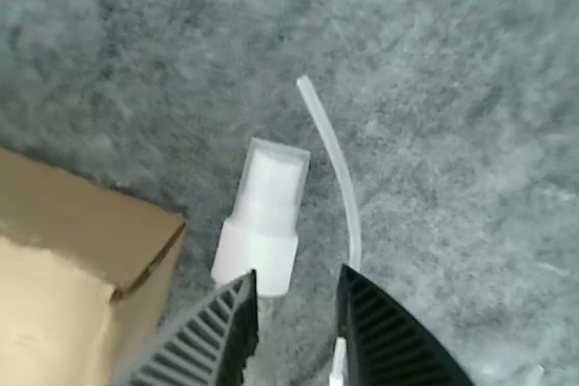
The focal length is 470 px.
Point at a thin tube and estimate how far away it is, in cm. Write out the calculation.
Pixel: (307, 92)
Edges: (308, 77), (361, 260)
Apparent size = √((361 − 308)² + (260 − 77)²) = 191 px
True size ≈ 5.9 cm
Distance = focal length × true size ÷ apparent size = 470 × 5.9 ÷ 191 = 14.5 cm
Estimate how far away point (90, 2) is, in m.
0.133
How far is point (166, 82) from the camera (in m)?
0.138
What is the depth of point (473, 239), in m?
0.150
